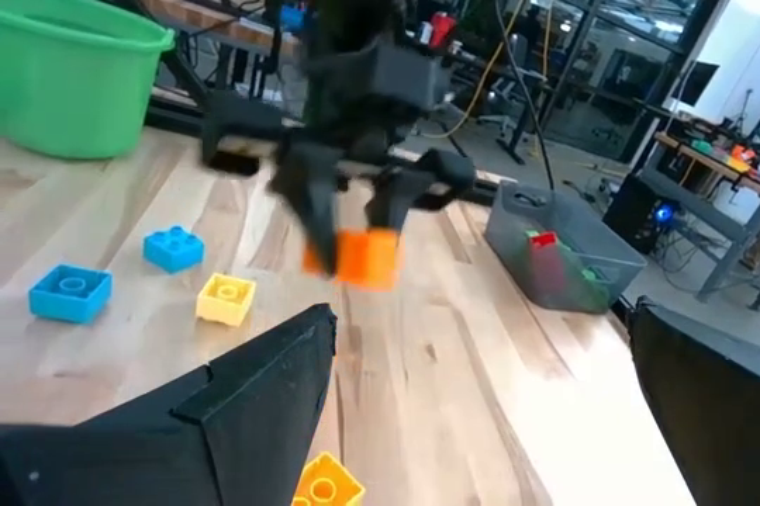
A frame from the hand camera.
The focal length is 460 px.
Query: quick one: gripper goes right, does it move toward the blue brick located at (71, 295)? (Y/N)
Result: N.
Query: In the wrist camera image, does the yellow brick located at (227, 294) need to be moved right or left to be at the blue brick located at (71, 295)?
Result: left
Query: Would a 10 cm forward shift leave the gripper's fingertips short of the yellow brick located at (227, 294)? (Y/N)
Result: Y.
